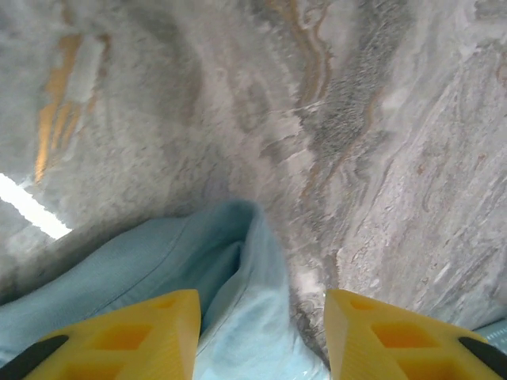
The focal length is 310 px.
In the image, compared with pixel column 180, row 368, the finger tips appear higher.
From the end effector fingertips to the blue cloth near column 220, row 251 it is 5 cm.
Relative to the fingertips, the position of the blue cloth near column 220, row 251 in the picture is higher.
